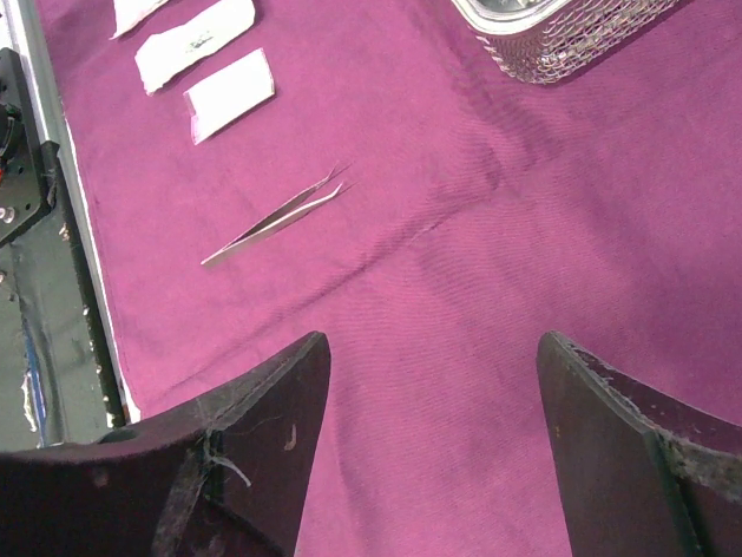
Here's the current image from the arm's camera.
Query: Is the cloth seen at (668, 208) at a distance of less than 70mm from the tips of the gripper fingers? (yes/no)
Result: No
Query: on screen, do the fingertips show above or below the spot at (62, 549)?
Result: Above
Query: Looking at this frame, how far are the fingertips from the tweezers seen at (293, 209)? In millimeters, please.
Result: 213mm
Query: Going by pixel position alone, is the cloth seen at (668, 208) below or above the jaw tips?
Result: Above
